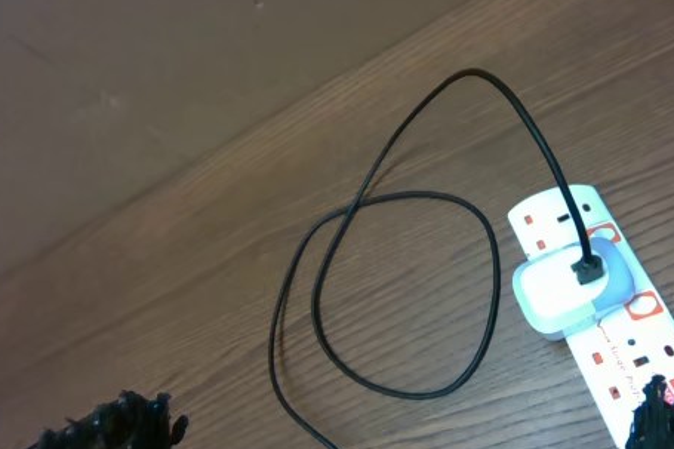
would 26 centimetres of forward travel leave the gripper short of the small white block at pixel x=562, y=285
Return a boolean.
false
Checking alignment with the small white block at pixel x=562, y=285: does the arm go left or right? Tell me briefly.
I'm going with right.
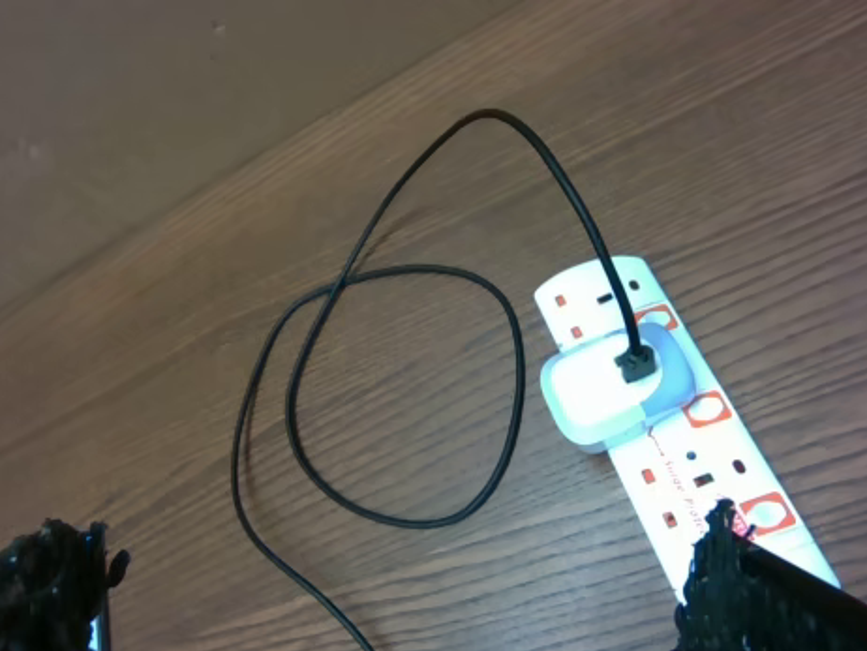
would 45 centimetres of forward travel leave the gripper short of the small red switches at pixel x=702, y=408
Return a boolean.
false
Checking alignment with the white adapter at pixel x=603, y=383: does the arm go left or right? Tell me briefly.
I'm going with right.
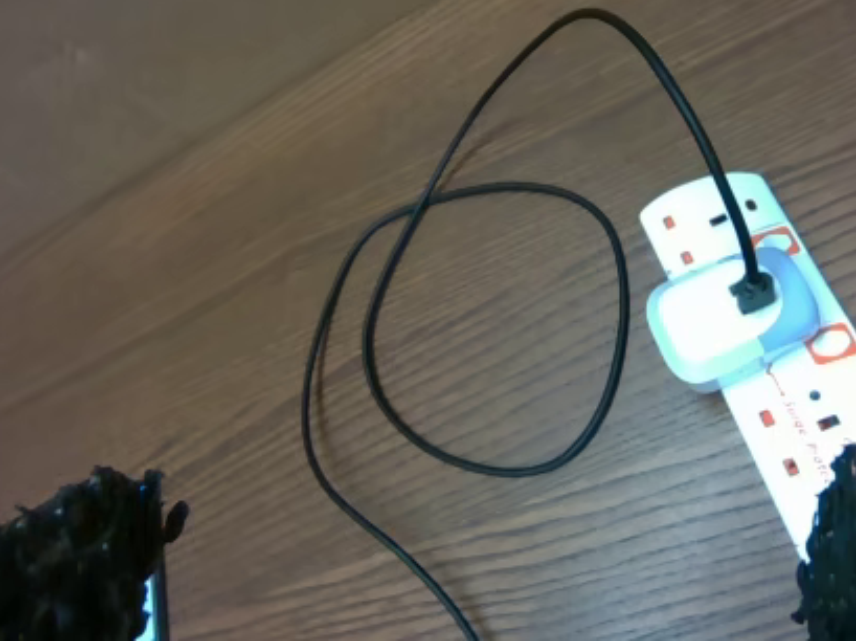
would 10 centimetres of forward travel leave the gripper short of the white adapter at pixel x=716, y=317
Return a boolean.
true
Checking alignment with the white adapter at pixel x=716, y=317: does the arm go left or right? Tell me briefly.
I'm going with right.
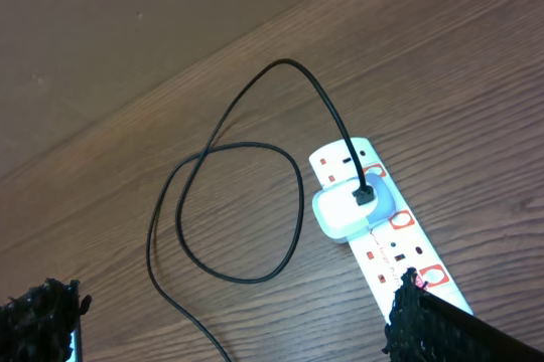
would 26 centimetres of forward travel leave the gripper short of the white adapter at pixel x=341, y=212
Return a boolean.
false
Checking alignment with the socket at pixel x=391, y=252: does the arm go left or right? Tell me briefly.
I'm going with right.
